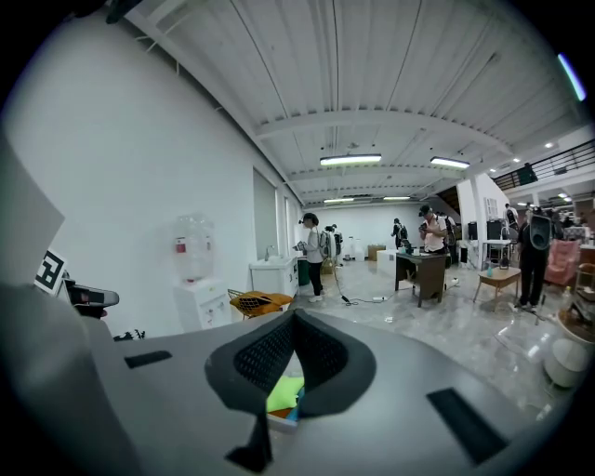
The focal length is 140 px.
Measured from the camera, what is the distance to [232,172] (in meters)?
1.516

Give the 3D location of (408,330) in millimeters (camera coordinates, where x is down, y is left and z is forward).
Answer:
(975, -1241, 1160)

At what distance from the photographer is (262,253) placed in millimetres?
2414

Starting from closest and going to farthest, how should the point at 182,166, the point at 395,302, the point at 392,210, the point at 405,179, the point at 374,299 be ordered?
the point at 182,166 → the point at 395,302 → the point at 374,299 → the point at 405,179 → the point at 392,210

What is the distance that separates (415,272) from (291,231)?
3.124m

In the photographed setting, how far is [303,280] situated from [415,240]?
14.243 ft

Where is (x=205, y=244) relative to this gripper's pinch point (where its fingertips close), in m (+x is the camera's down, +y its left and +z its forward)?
(-0.039, 0.621, 0.761)

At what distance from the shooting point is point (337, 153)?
2.580 metres

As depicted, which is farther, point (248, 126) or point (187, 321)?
point (248, 126)

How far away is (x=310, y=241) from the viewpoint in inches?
84.91

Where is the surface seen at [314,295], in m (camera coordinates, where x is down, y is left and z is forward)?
(0.977, -0.329, 2.516)

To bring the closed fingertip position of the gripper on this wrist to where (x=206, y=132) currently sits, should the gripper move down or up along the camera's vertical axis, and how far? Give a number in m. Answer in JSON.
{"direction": "up", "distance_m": 1.167}

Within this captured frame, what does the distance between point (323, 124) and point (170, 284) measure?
239.4cm

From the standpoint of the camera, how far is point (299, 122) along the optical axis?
1.575 meters

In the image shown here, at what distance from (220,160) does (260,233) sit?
4.506 ft

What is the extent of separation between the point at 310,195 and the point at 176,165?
153.68 inches

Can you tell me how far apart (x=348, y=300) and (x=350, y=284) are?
34.89 inches

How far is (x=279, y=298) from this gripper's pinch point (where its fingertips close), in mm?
1166

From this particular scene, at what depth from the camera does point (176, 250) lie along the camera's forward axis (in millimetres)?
766

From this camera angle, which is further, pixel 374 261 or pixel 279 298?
pixel 374 261

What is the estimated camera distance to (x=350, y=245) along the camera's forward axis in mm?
4614

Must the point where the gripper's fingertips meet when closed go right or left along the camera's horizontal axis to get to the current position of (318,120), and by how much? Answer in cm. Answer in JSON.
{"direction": "right", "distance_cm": 29.5}

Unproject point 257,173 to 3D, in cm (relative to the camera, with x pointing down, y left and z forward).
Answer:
(-130.5, 73.2, 241.5)

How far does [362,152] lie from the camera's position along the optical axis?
8.194ft

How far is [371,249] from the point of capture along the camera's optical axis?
446.0 centimetres

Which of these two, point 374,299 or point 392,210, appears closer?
point 374,299

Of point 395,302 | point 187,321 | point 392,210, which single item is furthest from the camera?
point 392,210
